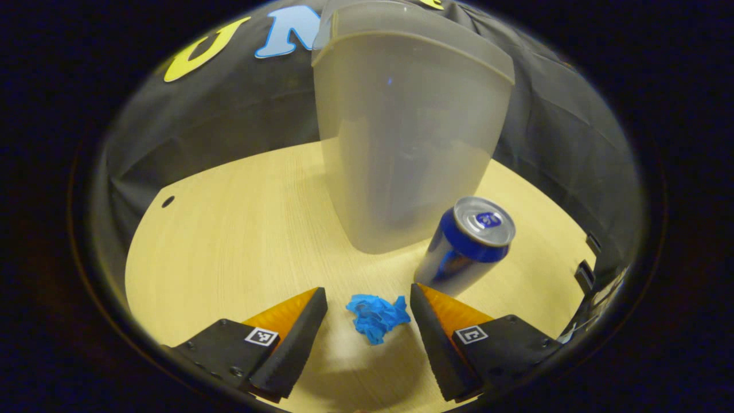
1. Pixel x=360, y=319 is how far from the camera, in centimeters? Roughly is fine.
14 cm.
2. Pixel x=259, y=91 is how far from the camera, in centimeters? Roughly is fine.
37 cm.
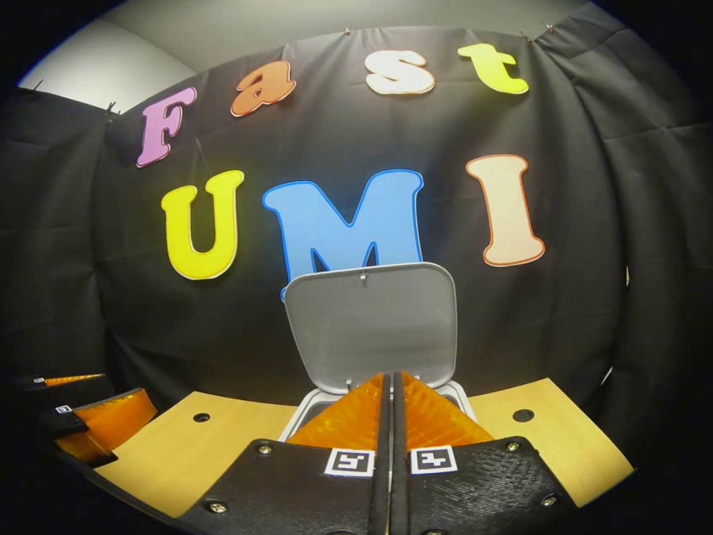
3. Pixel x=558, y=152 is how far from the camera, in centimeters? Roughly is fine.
51 cm.
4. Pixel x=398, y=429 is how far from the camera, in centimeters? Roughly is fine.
9 cm.
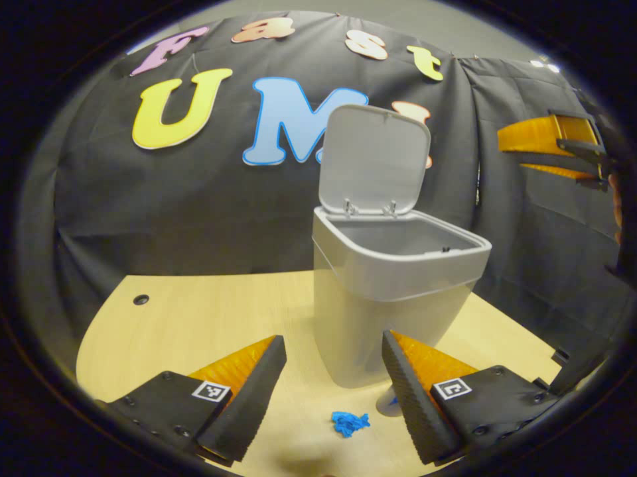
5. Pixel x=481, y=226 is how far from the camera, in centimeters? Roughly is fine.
76 cm.
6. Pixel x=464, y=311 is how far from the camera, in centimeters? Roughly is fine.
49 cm.
